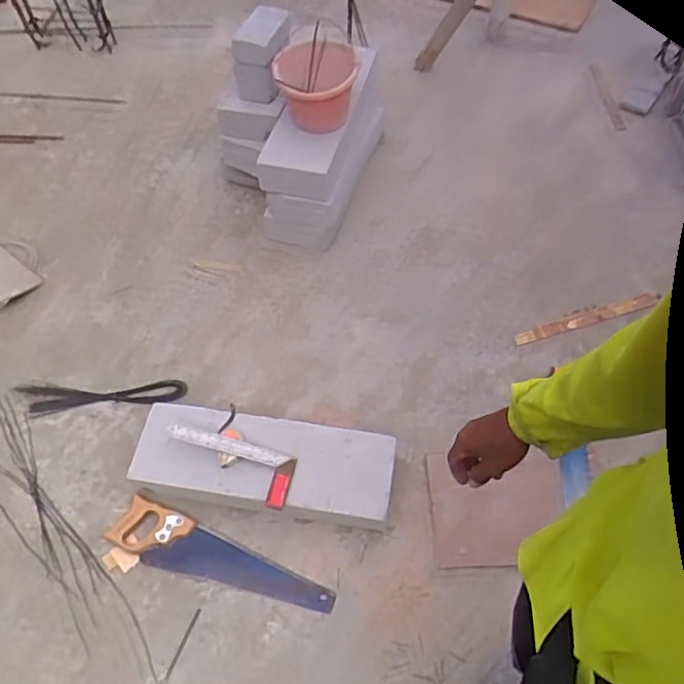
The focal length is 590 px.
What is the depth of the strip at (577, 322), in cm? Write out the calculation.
Edges: (513, 338), (660, 296)
Actual size ~ 40.4 cm
Size in the image = sqrt((660 - 513)**2 + (338 - 296)**2) = 153 px
Depth = focal length * actual size / size in the image = 590 * 40.4 / 153 = 155.8 cm
